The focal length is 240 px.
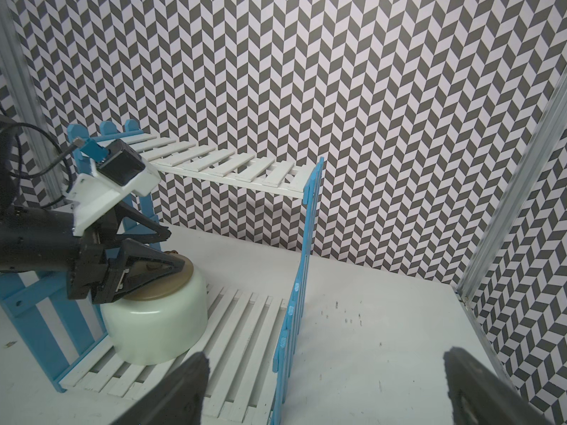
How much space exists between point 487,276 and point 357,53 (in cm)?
56.3

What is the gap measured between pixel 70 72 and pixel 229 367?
722mm

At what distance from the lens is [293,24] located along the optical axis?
0.477m

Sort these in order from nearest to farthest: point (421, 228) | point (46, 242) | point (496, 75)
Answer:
1. point (46, 242)
2. point (496, 75)
3. point (421, 228)

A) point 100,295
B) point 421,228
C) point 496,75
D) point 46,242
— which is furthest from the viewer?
point 421,228

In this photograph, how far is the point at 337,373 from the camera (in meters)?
0.381

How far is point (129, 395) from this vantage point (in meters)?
0.330

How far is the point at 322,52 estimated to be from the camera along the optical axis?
0.481 metres

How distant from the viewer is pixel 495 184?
486 mm

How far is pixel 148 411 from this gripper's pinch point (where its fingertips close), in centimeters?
5.7

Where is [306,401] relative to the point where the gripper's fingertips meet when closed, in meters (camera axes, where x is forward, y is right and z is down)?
(0.248, 0.019, 0.207)

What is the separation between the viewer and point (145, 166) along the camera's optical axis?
266mm

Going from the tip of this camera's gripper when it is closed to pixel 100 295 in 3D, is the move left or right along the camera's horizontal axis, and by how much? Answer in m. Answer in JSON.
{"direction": "left", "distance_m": 0.223}

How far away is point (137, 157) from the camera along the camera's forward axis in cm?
26.6

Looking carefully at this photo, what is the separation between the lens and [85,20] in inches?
22.64

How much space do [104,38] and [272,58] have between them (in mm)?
379

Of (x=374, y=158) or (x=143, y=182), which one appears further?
(x=374, y=158)

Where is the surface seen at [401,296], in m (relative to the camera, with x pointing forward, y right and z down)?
(0.557, 0.295, 0.196)

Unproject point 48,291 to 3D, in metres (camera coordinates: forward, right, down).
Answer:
(0.317, -0.282, 0.090)

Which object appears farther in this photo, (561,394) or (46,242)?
(561,394)

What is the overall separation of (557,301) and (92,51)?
1.031 metres

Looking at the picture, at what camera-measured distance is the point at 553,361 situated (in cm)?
33.0

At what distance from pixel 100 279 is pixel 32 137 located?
27.11 inches

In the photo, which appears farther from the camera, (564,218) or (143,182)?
(564,218)

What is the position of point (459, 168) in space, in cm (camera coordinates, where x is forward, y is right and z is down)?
(49.3, 39.4, -9.2)

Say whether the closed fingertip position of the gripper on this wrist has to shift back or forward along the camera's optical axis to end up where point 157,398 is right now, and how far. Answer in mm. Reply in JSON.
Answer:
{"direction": "back", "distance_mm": 22}

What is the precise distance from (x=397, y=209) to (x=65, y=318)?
2.058 feet
